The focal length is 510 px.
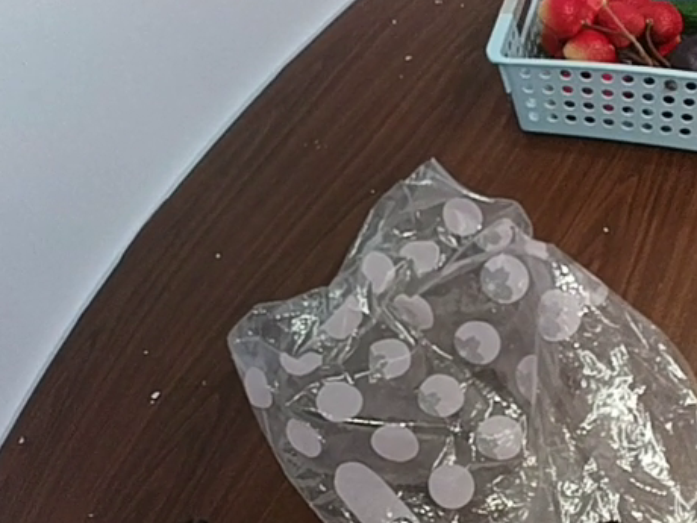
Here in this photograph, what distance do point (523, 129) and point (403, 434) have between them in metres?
0.268

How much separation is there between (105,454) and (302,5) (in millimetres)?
562

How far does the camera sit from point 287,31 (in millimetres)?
608

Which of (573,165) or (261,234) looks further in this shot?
(261,234)

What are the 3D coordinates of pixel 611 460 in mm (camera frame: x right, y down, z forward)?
(128, 97, 214)

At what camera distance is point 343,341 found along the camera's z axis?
0.946ft

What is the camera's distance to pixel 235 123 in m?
0.571

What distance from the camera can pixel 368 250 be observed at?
0.324m

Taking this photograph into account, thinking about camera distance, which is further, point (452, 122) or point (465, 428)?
point (452, 122)

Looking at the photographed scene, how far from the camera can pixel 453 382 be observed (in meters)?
0.271

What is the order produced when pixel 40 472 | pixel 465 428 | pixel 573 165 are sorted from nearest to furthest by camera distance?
pixel 465 428, pixel 573 165, pixel 40 472

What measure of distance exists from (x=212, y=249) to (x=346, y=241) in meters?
0.141

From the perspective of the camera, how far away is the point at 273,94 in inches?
22.48

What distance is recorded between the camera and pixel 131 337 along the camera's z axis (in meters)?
0.457

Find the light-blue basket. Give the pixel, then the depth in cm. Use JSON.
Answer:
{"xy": [673, 99], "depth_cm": 29.5}

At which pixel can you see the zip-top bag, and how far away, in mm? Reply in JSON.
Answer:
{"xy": [461, 382], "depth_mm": 270}

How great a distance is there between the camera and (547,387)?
238 millimetres

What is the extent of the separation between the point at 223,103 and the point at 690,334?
0.538 meters

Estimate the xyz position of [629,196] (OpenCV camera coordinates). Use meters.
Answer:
(0.201, -0.049, 0.326)
